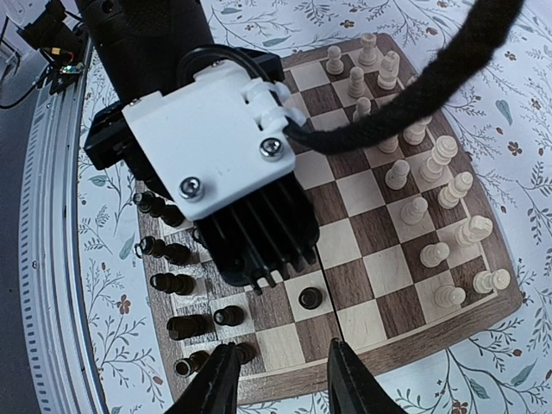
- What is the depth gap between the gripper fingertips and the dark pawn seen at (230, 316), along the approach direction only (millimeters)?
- 73 millimeters
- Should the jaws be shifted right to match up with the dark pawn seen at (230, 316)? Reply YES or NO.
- NO
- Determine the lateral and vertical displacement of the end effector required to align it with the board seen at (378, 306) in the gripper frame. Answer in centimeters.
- 7 centimeters to the right, then 5 centimeters down
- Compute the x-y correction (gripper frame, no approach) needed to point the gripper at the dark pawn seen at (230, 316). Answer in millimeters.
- 32 millimeters to the left, then 58 millimeters down
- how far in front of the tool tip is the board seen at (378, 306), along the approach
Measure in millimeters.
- 76 millimeters
